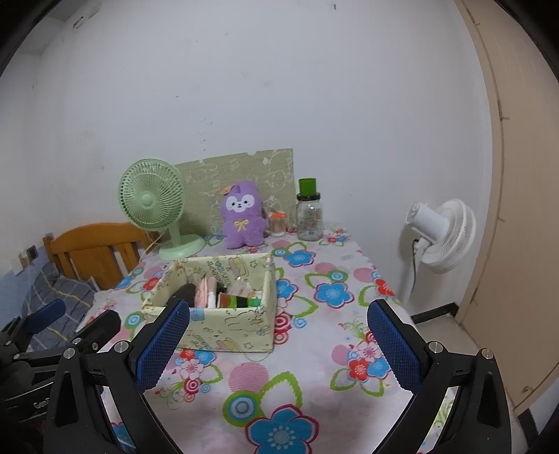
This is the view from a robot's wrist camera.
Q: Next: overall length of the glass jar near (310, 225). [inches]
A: 5.5
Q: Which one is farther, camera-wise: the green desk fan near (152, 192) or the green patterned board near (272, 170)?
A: green patterned board
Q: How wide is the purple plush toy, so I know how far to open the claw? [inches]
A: 5.0
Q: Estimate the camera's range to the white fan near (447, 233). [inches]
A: 22.8
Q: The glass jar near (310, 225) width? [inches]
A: 3.0
